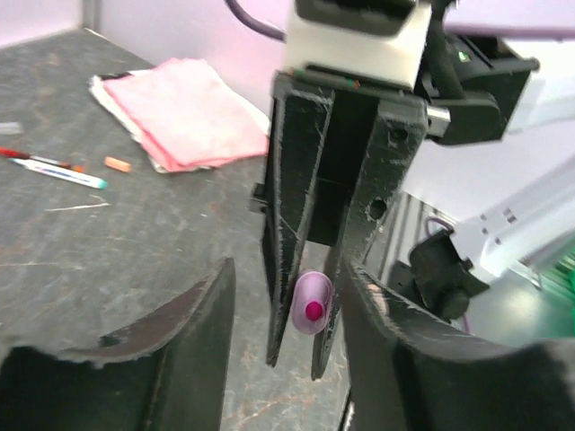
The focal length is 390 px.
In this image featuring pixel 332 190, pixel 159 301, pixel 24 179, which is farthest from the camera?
pixel 24 179

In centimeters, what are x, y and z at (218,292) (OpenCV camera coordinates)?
(-1.9, 2.2, 10.9)

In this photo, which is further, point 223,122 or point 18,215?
point 223,122

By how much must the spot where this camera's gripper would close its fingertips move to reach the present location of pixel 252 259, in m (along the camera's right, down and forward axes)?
(-0.046, 0.039, 0.372)

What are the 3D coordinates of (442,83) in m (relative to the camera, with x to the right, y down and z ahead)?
(0.094, -0.080, 0.234)

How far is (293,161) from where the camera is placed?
167 mm

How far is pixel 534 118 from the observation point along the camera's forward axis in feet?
0.89

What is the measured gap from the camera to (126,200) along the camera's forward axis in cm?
51.1

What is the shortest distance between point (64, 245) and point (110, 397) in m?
0.45

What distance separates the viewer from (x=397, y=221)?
0.70 meters

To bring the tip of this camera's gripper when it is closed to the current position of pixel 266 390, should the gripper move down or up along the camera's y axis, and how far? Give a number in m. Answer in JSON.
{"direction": "down", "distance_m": 0.165}

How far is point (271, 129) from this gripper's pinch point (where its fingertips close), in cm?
6.9

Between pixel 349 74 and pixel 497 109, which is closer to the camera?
pixel 349 74

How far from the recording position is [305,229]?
174mm

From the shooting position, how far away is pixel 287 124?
0.529 feet

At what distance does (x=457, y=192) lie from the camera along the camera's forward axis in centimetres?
74.0

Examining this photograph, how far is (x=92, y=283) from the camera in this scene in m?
0.42

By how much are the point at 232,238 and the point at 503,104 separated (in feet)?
1.22

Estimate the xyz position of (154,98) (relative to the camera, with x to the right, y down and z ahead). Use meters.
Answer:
(-0.215, -0.190, 0.630)

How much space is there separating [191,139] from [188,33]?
11.02 inches

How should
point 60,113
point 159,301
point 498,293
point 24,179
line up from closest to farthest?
point 159,301, point 24,179, point 60,113, point 498,293

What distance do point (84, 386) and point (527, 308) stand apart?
77.9 centimetres

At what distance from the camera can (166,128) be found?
0.59m

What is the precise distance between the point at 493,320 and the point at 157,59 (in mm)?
793

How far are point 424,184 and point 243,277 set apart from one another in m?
0.44

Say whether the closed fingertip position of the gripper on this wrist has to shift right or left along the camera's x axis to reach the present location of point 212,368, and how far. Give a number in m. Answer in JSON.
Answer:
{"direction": "left", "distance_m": 0.020}

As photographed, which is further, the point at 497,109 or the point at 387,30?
the point at 497,109
